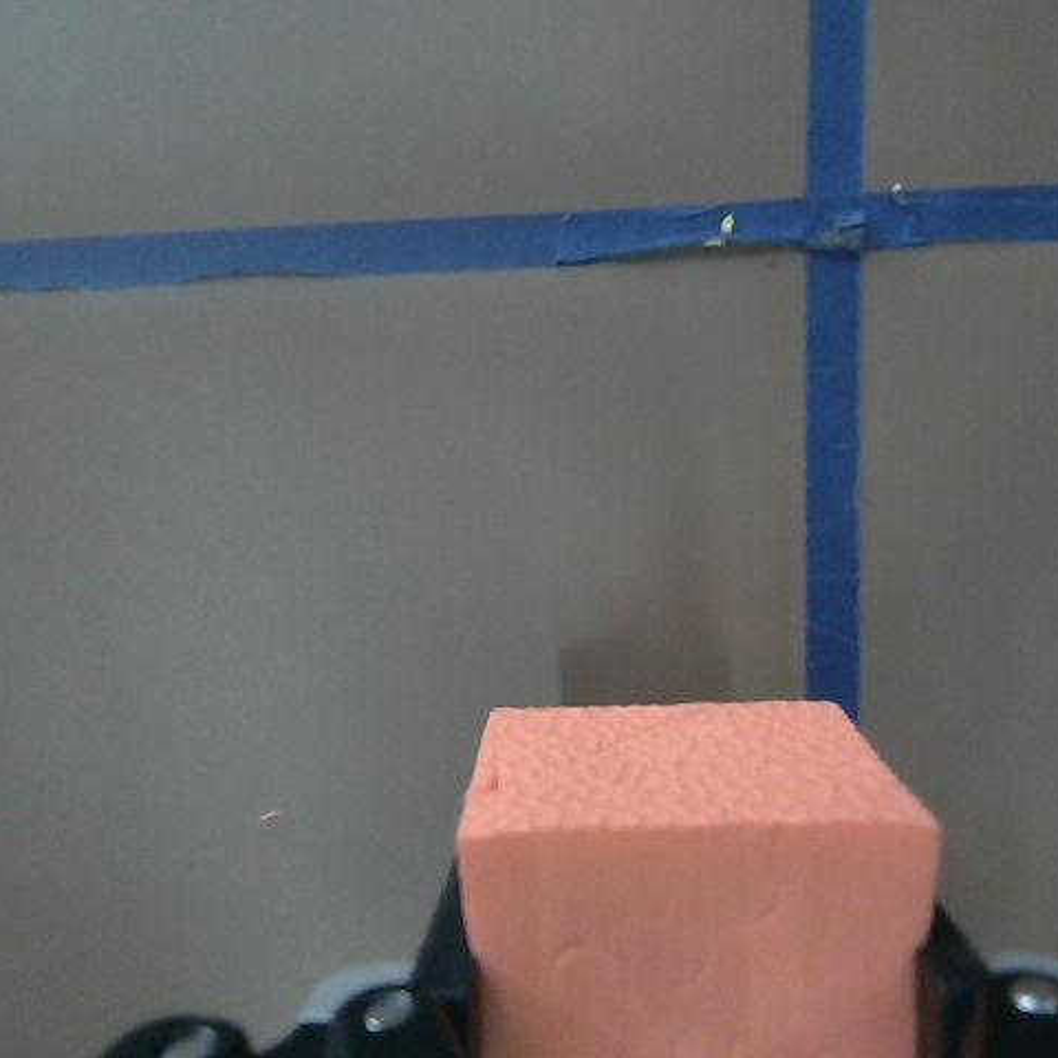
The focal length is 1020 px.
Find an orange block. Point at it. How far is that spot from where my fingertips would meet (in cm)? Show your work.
Where the fingertips would meet: pixel (675, 901), depth ≈ 16.0 cm
Orange block: pixel (695, 880), depth ≈ 11.7 cm
Forward = object depth - fingertip depth = 11.7 - 16.0 = -4.3 cm
Right of the fingertips ≈ -0.1 cm
Down from the fingertips ≈ -1.8 cm
Straight-line distance = sqrt(forward^2 + right^2 + down^2) = sqrt((-4.3)^2 + (-0.1)^2 + (-1.8)^2) = 4.7 cm
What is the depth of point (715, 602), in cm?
19.2
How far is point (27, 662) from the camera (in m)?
0.206
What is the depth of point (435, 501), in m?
0.195
